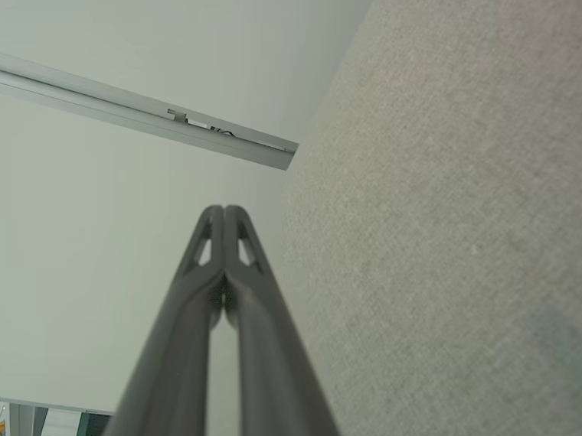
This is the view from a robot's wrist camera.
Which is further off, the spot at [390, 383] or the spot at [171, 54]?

Given the spot at [390, 383] and the spot at [171, 54], the farther one from the lens is the spot at [171, 54].

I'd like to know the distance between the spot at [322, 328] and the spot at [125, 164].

Between the spot at [322, 328] and the spot at [125, 164], the distance is 575 mm.

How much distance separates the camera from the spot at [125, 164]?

The distance between the camera and the spot at [125, 164] comes out to 698 mm.

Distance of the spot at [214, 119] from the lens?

From the viewpoint of this photo, the spot at [214, 119] is 682 mm away.

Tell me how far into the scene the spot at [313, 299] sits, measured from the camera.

As far as I can tell, the spot at [313, 299] is 296 mm from the camera.

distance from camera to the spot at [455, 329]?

In camera coordinates, the spot at [455, 329] has a depth of 182 mm.

